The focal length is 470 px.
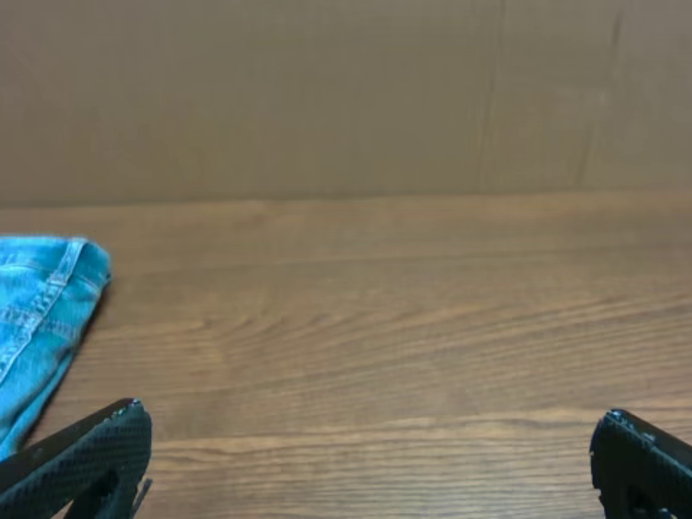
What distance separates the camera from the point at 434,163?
60.9 cm

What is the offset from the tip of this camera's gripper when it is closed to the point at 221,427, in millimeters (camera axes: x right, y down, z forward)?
(-85, 74, 210)

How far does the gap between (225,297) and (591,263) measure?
1.197 feet

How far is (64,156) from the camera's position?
592 mm

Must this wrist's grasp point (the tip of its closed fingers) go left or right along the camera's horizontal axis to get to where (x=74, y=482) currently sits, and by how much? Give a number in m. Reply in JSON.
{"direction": "left", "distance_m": 0.047}

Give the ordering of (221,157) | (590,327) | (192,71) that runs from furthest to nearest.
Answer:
(221,157)
(192,71)
(590,327)

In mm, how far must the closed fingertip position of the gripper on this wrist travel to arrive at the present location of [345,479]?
198

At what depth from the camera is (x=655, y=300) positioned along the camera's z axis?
409 mm

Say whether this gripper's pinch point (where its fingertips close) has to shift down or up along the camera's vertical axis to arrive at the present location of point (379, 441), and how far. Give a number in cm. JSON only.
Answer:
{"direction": "down", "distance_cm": 8.0}

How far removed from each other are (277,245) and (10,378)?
0.873 ft

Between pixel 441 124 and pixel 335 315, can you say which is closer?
pixel 335 315

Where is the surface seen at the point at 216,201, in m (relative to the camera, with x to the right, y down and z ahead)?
(-0.167, -0.076, 0.620)

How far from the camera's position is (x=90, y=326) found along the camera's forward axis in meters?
0.40

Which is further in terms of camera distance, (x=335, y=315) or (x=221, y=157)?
(x=221, y=157)

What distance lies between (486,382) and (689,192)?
511mm

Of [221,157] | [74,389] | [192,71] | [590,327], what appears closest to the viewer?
[74,389]

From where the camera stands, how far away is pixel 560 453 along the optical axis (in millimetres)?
278

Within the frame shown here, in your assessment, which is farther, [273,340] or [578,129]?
[578,129]

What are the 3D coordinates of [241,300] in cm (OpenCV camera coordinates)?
(-9.3, 3.7, 42.8)

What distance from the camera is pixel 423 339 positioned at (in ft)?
1.22

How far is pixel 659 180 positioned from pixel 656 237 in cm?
17.2

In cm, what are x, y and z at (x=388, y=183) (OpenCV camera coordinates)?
(5.7, -10.1, 62.3)

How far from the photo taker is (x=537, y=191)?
63.1 centimetres

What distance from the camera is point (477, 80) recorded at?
1.824ft

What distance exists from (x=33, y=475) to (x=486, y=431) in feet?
0.91

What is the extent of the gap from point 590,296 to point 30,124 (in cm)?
64.5

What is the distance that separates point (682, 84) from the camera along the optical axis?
0.56 meters
